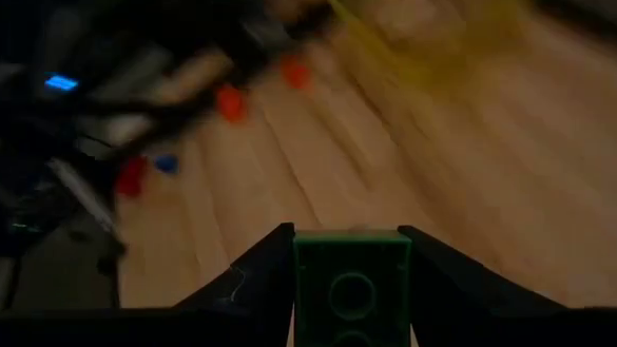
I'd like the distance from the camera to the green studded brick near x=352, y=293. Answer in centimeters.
8.9
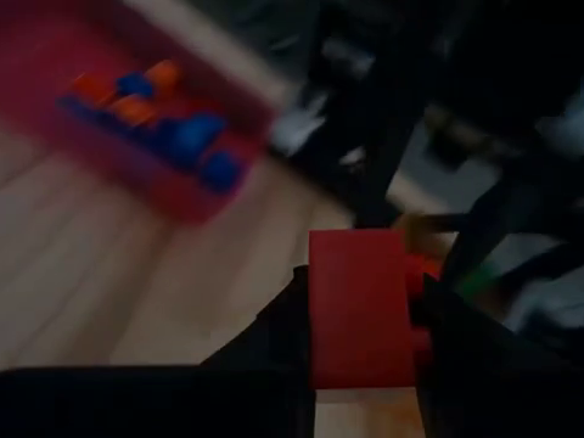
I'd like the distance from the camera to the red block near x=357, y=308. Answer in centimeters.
7.5
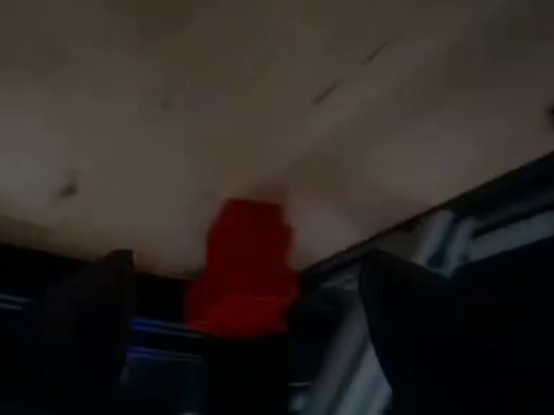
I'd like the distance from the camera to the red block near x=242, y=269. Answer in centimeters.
14.4
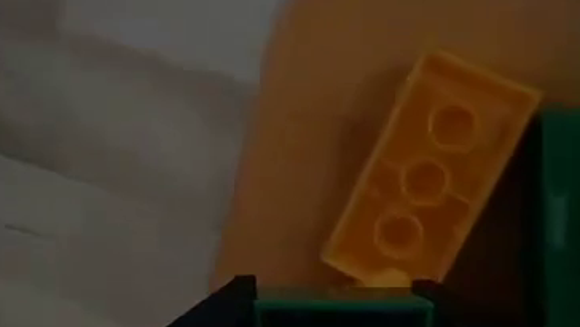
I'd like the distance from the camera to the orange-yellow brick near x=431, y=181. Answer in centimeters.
13.5
